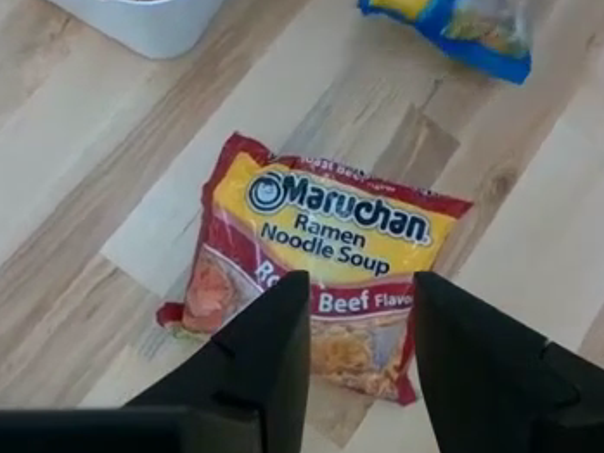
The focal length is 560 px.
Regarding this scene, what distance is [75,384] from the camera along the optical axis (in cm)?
29.9

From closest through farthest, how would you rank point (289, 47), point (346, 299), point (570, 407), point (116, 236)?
1. point (570, 407)
2. point (346, 299)
3. point (116, 236)
4. point (289, 47)

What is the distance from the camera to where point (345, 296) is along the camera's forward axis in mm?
282

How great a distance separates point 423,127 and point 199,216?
0.147 metres

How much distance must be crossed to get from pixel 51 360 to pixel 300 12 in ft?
0.812

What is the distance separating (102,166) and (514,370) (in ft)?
0.947

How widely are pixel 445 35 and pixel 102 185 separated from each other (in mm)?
218

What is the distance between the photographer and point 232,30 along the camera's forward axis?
338 mm

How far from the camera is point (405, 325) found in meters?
0.294

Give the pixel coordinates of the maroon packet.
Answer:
(317, 272)

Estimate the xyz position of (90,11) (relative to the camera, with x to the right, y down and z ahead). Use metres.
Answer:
(-0.112, -0.115, 0.293)

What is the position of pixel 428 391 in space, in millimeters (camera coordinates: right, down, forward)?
(22, 28, 96)

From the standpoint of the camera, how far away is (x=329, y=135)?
337 mm

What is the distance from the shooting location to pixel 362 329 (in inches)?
11.23

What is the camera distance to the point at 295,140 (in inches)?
13.13

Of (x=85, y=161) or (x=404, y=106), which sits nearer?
(x=85, y=161)

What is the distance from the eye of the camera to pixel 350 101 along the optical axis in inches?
13.46
